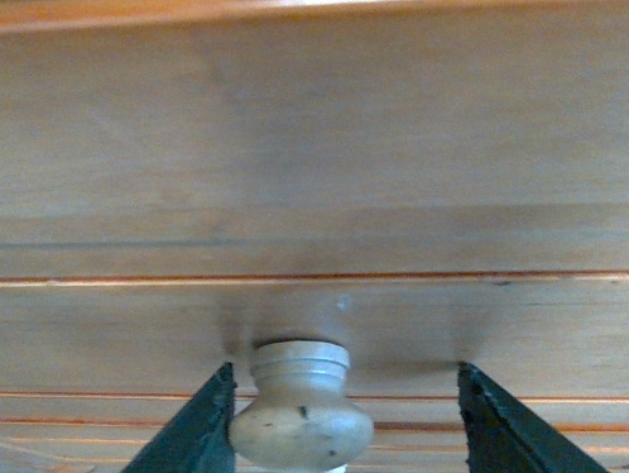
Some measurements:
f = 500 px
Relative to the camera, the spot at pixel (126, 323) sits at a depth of 3 inches.
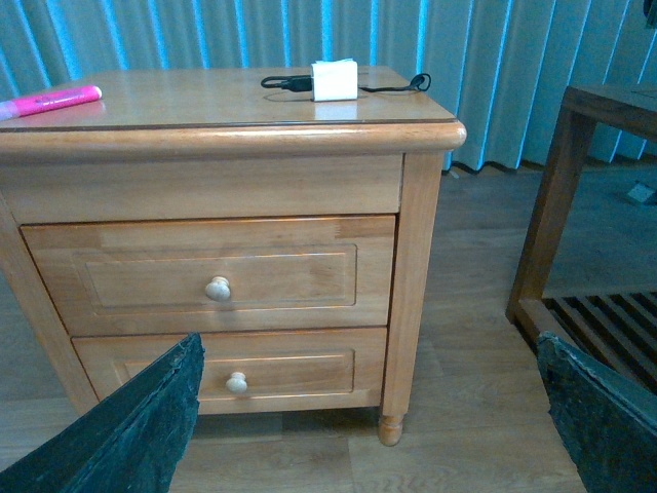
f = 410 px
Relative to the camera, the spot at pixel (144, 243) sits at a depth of 16 inches.
